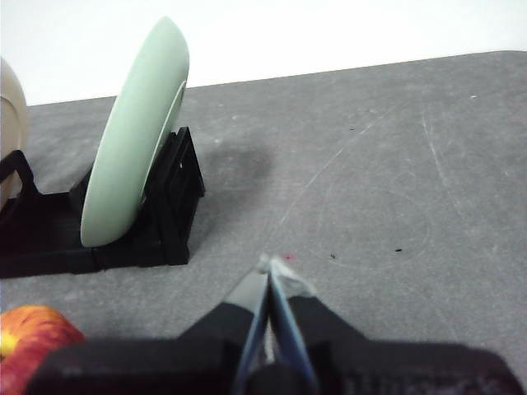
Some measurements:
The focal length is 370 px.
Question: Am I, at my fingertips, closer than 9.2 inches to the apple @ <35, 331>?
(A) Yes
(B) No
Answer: A

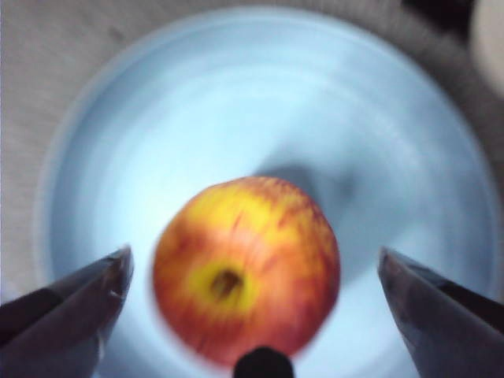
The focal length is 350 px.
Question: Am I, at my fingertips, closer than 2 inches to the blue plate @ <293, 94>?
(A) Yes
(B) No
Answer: B

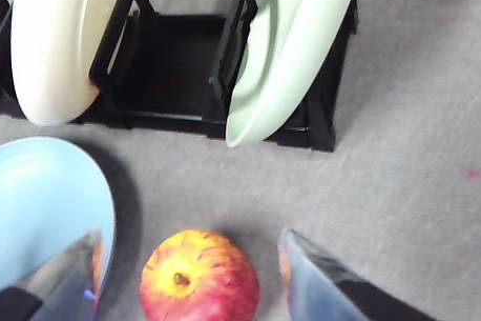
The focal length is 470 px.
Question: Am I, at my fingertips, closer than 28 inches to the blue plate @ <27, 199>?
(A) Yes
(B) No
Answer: A

